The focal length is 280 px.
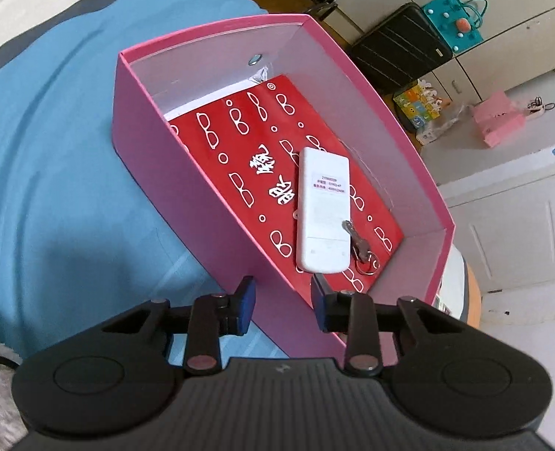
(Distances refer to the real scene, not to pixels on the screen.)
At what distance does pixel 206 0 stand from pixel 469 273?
0.798 metres

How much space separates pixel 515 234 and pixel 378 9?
4.633 feet

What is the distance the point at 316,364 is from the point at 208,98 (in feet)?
0.871

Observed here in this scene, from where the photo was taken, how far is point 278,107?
267mm

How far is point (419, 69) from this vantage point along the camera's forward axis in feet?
3.744

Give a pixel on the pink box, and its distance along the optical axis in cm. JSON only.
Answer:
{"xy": [241, 248], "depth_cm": 14.7}

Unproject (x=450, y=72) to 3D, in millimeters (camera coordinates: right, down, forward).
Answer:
(1013, -892, 1204)

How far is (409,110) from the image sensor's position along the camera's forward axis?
145.4cm

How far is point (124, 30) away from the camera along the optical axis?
0.214 m

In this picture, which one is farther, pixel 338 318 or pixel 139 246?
pixel 139 246

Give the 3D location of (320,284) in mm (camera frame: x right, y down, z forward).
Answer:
(20, 28, 128)

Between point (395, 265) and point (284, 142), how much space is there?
18.0 cm

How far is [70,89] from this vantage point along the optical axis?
17.6cm

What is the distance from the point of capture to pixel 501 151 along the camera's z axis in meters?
0.963

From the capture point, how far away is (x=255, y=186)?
0.238 meters

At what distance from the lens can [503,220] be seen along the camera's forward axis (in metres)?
1.091

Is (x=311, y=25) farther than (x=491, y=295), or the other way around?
(x=491, y=295)

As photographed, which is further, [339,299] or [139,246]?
[139,246]
